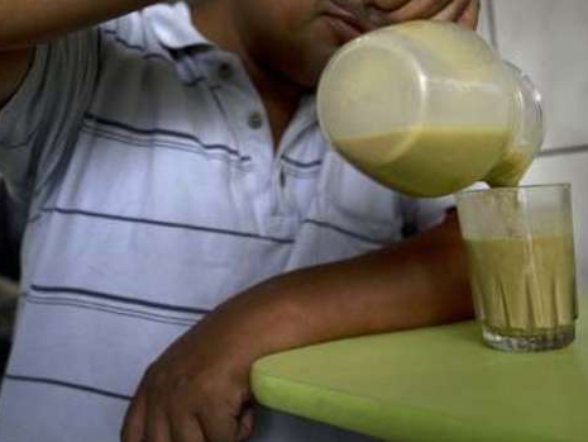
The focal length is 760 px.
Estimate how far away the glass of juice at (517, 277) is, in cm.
50.1
